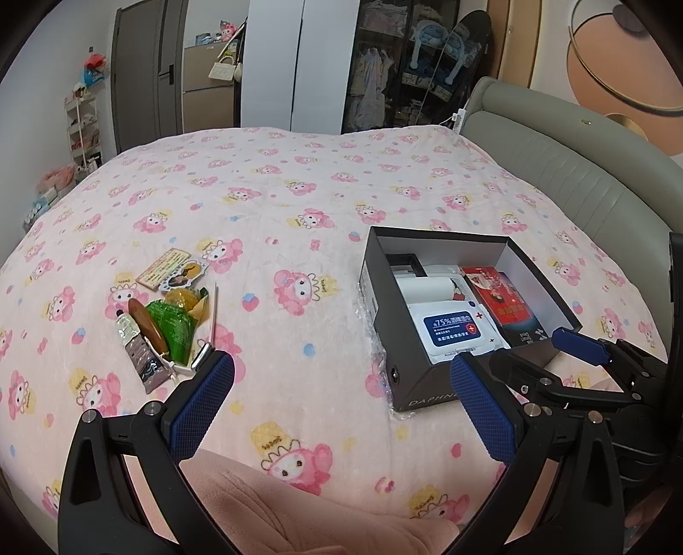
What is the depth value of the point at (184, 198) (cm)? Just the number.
54.3

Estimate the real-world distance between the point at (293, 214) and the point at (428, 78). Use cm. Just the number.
190.9

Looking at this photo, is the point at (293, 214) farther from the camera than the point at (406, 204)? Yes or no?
no

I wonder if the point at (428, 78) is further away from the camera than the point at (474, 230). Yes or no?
yes

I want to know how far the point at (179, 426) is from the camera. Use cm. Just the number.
5.7

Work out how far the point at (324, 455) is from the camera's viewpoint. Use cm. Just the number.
23.9

